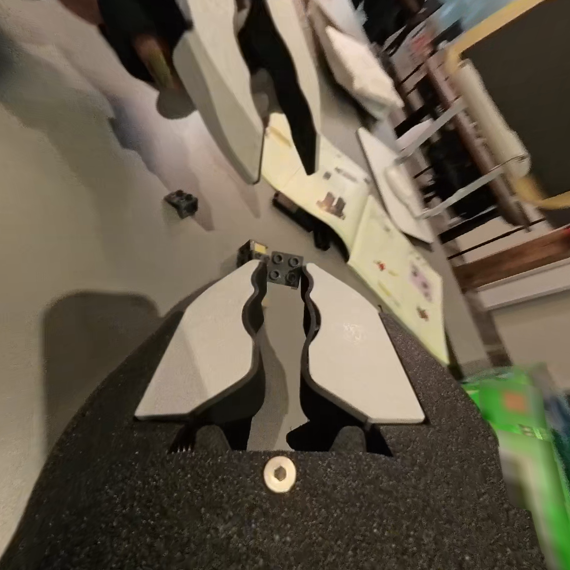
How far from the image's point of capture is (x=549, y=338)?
9.330 ft

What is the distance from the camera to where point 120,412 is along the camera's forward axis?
2.46 inches

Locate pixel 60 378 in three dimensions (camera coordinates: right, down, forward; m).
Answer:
(-0.097, 0.040, 0.117)

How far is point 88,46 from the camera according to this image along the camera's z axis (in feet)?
0.63

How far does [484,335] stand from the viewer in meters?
2.77

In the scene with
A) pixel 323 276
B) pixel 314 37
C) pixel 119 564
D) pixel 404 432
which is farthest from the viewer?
pixel 314 37

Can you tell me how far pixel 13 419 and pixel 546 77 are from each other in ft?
2.06

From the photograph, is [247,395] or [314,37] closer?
[247,395]

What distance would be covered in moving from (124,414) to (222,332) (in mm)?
32

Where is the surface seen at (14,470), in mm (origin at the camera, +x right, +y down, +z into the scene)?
(-100, 68, 99)

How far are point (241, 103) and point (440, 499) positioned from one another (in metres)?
0.14

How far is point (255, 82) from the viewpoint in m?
0.17

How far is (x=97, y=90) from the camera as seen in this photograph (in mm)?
183

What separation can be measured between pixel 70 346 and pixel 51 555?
105mm

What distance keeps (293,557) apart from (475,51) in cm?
63.8

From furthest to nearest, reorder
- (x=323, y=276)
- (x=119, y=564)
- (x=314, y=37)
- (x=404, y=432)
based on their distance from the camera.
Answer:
(x=314, y=37), (x=323, y=276), (x=404, y=432), (x=119, y=564)

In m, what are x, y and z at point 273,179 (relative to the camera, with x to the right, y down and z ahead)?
(-0.012, -0.106, 0.275)

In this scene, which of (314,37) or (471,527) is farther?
(314,37)

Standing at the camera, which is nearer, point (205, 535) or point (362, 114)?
point (205, 535)

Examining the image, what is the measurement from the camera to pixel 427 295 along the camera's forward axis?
41.5cm

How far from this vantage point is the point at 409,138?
2.41 metres

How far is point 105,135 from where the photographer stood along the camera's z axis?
174 millimetres
